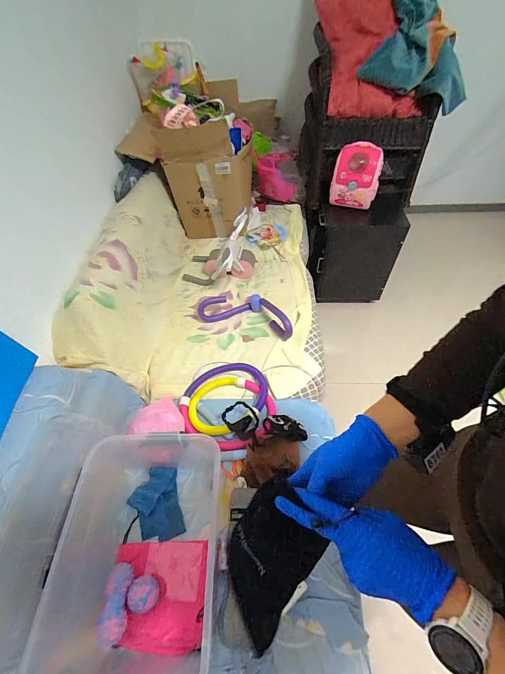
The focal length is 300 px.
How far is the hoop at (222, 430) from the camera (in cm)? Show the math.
Endpoints: (179, 407), (275, 407)
True span ≈ 33.2 cm
Span in pixels = 275 − 179 = 96 px
Distance from the camera = focal length × true span ÷ span in pixels = 300 × 33.2 ÷ 96 = 103.8 cm
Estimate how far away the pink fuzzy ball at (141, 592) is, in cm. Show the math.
Endpoints: (143, 574), (143, 614)
True span ≈ 9.5 cm
Span in pixels = 614 − 574 = 40 px
Distance from the camera = focal length × true span ÷ span in pixels = 300 × 9.5 ÷ 40 = 71.2 cm
